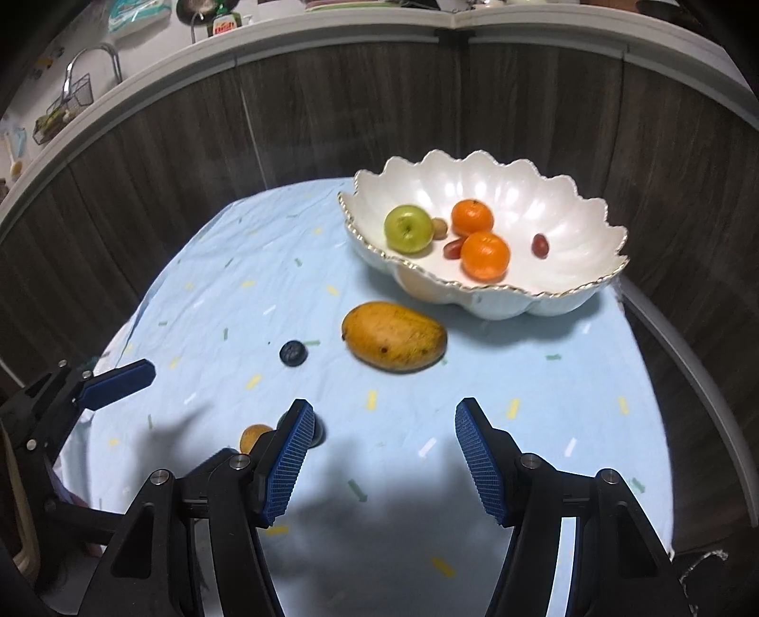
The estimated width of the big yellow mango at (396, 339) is 5 cm.
